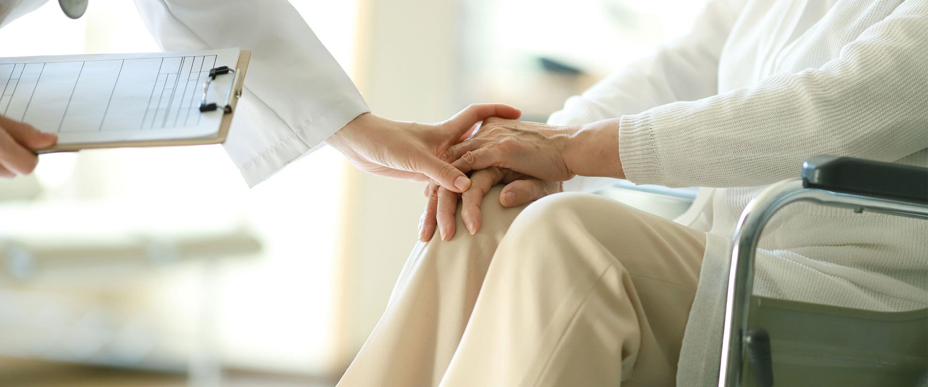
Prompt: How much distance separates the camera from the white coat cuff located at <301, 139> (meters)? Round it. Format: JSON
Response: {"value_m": 1.06}

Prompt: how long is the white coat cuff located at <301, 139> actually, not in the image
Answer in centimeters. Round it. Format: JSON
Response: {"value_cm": 15}

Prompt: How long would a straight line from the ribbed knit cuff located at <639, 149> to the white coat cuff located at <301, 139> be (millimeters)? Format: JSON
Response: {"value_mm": 357}

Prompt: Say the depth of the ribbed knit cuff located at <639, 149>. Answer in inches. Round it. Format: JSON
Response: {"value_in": 36}

